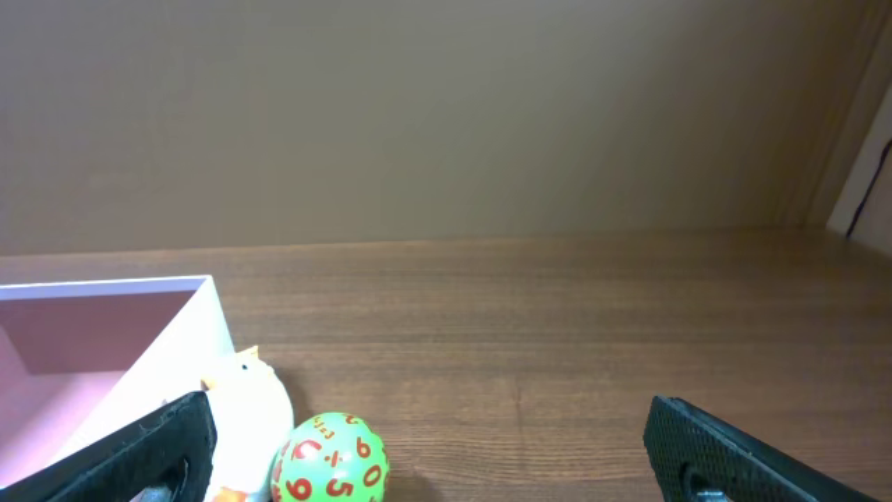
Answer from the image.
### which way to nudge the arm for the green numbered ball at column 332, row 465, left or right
left

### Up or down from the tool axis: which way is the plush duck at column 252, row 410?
down

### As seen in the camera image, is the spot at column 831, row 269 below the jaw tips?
no

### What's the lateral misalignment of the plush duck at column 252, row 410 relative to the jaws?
left: 11.6 cm

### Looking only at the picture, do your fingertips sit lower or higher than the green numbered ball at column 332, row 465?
higher

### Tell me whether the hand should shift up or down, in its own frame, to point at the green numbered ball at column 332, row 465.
down

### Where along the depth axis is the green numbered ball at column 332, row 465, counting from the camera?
approximately 23.6 cm

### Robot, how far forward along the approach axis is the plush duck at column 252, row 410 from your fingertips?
approximately 13.6 cm

